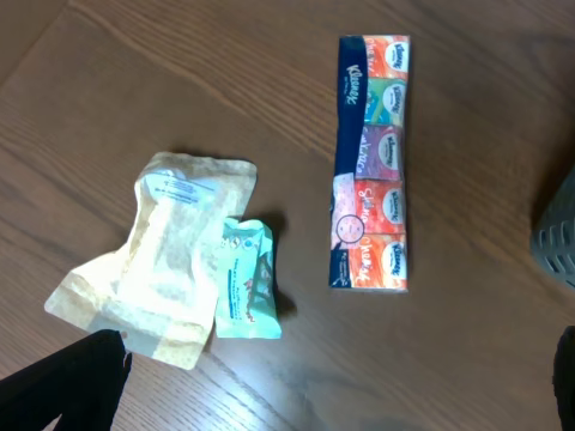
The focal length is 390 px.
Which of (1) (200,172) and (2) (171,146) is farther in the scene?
(2) (171,146)

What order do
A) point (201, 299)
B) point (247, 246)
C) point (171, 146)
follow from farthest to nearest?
point (171, 146), point (201, 299), point (247, 246)

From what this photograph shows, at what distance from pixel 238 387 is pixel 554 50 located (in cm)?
53.0

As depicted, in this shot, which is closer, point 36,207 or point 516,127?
point 516,127

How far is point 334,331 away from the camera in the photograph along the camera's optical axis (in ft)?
1.363

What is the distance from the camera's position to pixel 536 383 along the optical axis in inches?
15.19

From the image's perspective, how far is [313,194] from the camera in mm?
443

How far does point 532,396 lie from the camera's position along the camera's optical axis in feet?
1.260

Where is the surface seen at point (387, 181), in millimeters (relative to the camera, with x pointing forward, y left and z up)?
(376, -98, 33)

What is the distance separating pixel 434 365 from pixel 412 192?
7.39 inches

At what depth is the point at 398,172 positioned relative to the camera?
1.246ft

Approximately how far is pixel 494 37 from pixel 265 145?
0.305 m

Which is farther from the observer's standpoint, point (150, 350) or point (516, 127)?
point (516, 127)

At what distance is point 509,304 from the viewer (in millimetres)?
401

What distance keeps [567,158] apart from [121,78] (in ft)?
1.762

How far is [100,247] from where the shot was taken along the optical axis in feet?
1.501

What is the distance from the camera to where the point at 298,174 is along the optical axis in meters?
0.448

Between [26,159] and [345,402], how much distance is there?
1.532 feet

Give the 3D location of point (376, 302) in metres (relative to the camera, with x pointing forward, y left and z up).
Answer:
(0.416, -0.097, -0.094)

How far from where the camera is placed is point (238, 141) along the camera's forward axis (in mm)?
462

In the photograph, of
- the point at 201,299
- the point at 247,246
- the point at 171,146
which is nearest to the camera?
the point at 247,246

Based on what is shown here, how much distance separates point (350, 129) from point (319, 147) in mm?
70

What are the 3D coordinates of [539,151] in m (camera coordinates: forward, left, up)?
(0.425, -0.287, 0.073)
